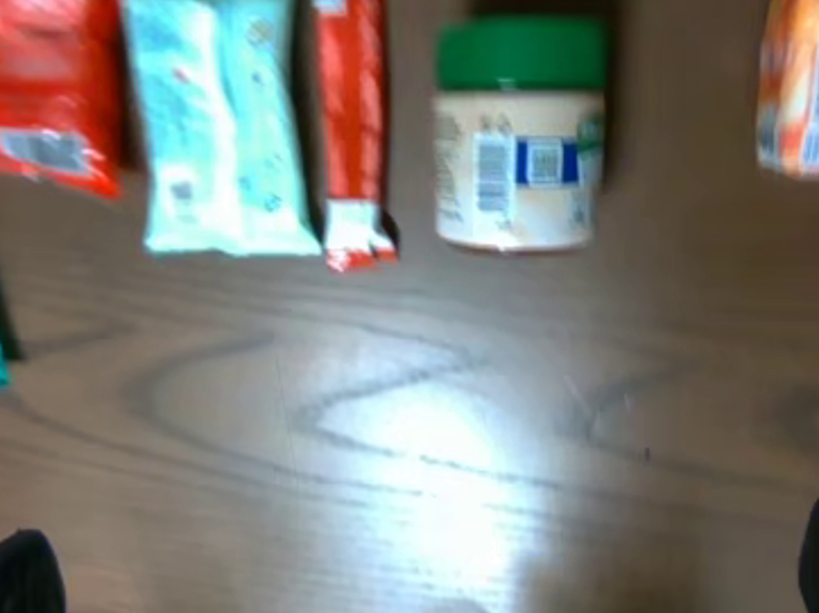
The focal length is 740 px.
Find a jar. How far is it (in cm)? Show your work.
Position in the image: (521, 64)
Edges: (520, 16), (520, 252)
Span in the image = 252 - 16 = 236 px
Real span: about 8.2 cm
Depth = focal length * real span / span in the image = 740 * 8.2 / 236 = 25.7 cm
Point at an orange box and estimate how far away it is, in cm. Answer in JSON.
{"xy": [817, 48], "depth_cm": 24.9}
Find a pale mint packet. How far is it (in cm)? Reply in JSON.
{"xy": [209, 10], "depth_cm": 31.4}
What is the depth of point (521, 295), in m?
0.346
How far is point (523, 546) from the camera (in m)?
0.382
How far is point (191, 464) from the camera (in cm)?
41.0
